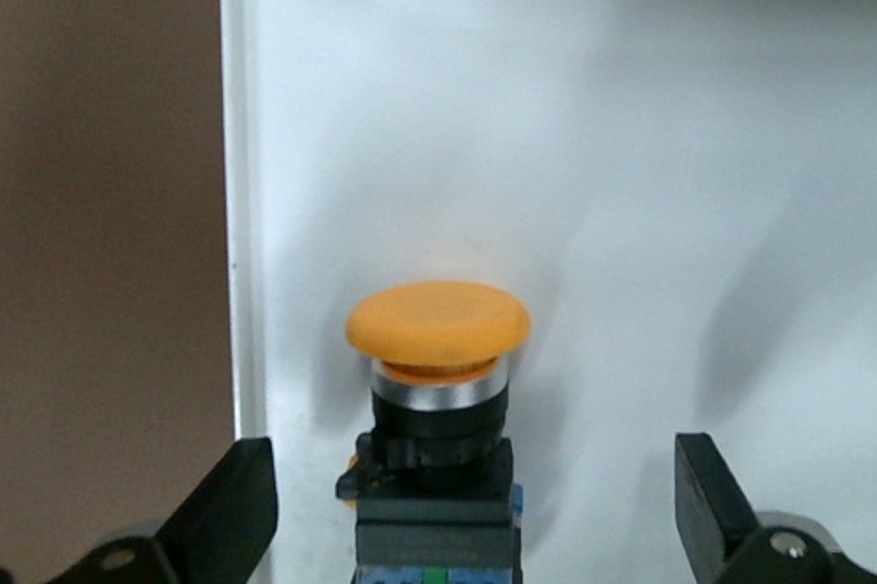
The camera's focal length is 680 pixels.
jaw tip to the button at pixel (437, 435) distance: 1 centimetre
